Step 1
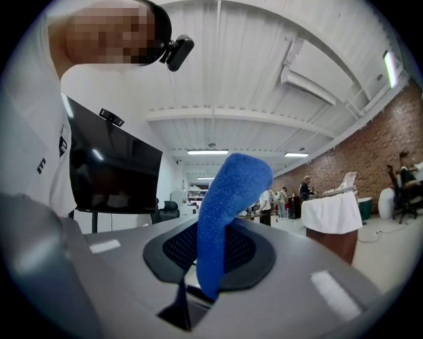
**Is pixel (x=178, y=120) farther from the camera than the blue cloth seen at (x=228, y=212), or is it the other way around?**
pixel (x=178, y=120)

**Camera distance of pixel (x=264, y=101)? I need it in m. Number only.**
1.6

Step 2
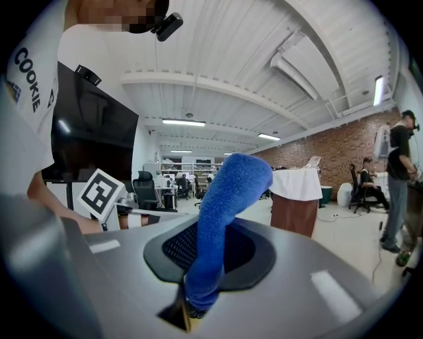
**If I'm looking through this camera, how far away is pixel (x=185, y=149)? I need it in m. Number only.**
4.5

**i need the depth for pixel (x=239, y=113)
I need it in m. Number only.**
2.6

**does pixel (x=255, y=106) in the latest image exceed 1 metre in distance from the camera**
yes

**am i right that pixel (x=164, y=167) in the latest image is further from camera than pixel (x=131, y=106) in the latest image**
yes

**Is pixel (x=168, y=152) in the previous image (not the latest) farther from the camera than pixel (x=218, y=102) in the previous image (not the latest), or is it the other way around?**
pixel (x=168, y=152) in the previous image (not the latest)

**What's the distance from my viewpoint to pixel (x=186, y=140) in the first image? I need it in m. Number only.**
2.8

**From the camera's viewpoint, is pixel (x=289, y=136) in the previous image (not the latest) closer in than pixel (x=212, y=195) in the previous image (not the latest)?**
no

